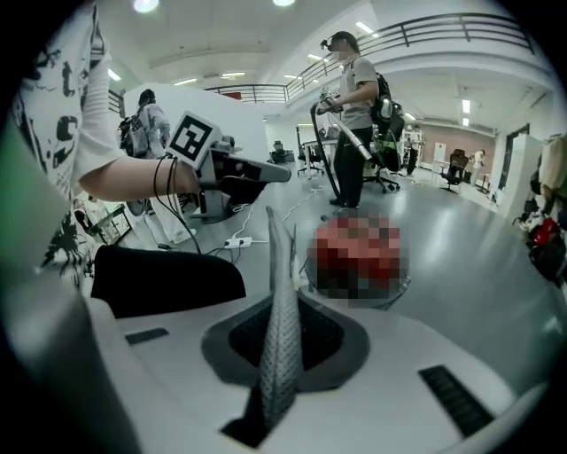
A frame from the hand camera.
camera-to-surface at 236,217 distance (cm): 153.9
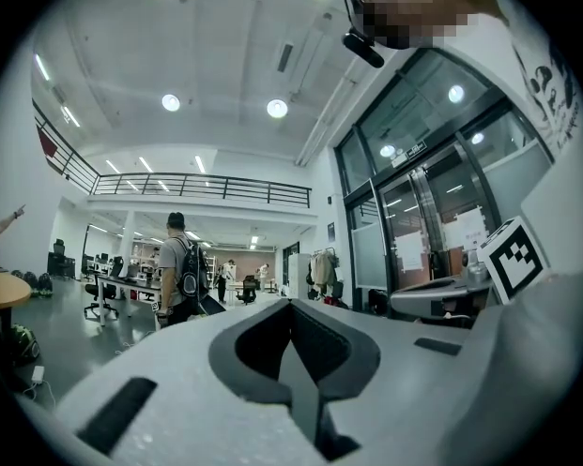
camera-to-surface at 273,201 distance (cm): 436.1
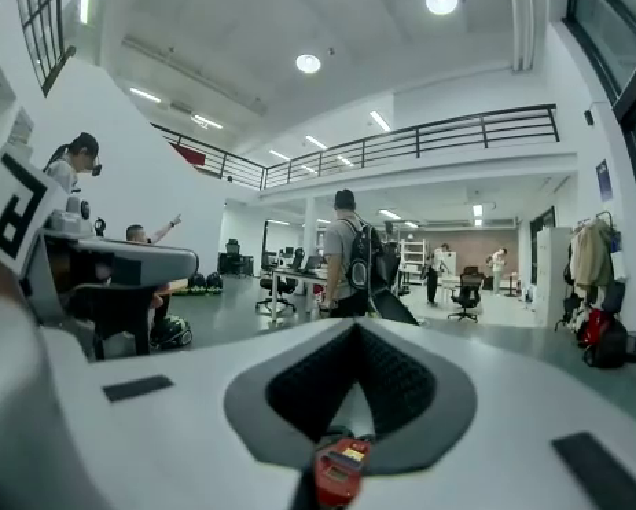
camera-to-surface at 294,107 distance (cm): 562.4
